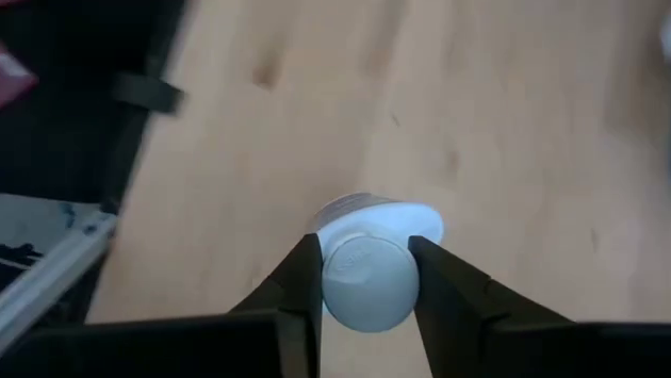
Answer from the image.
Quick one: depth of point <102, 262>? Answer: approximately 0.278 meters
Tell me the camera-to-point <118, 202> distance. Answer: approximately 0.284 meters
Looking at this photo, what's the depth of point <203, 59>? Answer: approximately 0.299 meters
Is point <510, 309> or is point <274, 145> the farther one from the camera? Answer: point <274, 145>
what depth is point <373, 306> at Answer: approximately 0.090 meters
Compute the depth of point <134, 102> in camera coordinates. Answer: approximately 0.286 meters
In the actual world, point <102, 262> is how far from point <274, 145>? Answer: approximately 0.167 meters
